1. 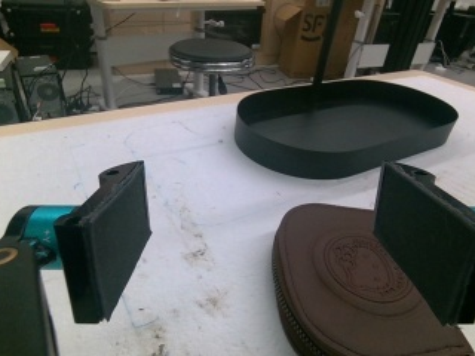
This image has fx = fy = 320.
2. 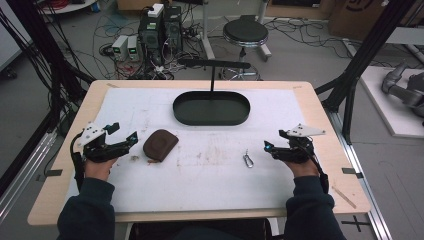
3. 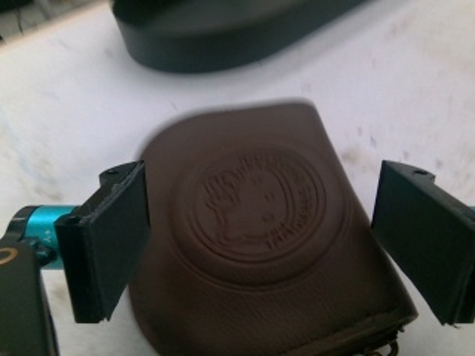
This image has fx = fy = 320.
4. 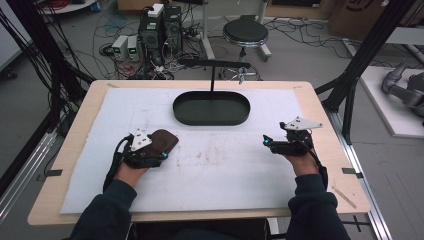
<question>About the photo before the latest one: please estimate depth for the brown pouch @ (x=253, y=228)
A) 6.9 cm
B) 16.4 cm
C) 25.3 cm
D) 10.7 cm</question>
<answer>D) 10.7 cm</answer>
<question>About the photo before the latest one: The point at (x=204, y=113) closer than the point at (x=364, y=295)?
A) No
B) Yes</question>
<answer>A) No</answer>
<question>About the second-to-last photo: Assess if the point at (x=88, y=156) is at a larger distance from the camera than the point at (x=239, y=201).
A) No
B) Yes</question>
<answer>B) Yes</answer>
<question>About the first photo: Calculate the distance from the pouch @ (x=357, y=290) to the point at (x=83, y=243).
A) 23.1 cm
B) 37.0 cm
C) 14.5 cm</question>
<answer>C) 14.5 cm</answer>
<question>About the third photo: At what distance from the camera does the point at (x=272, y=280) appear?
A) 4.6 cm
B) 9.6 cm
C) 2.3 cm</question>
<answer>B) 9.6 cm</answer>
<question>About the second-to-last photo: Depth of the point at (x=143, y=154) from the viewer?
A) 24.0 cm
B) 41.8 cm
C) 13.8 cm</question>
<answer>C) 13.8 cm</answer>
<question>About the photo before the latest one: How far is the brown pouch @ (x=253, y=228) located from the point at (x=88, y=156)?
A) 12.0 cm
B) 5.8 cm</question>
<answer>A) 12.0 cm</answer>
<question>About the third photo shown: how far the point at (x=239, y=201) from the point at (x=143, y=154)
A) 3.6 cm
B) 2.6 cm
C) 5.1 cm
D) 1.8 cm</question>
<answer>C) 5.1 cm</answer>
